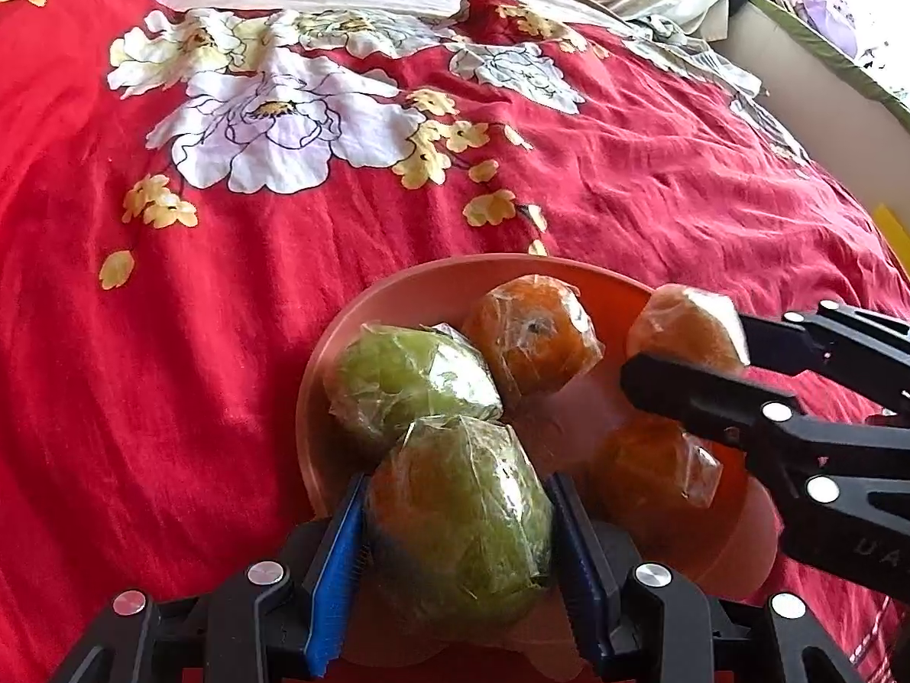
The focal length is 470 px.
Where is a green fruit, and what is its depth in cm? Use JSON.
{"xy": [458, 506], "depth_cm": 9.7}
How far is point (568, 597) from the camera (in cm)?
8.8
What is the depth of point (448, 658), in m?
0.11
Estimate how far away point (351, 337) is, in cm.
14.4
